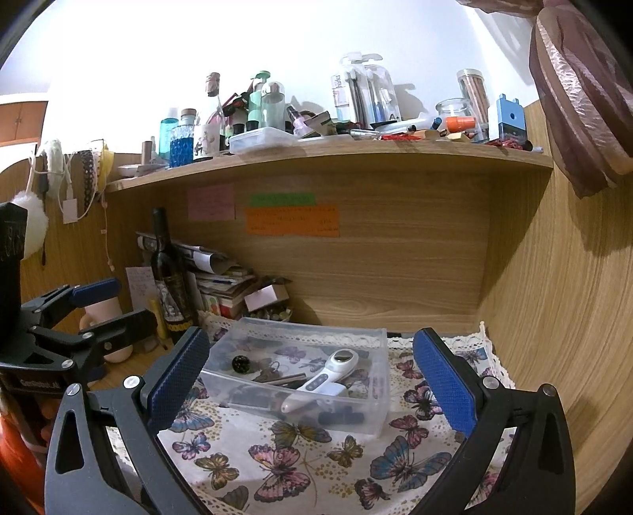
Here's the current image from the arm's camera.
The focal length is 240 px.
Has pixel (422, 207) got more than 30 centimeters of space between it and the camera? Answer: Yes
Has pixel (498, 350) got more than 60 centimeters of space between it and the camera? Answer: No
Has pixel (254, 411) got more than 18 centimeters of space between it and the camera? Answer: Yes
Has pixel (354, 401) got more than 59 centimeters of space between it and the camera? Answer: No
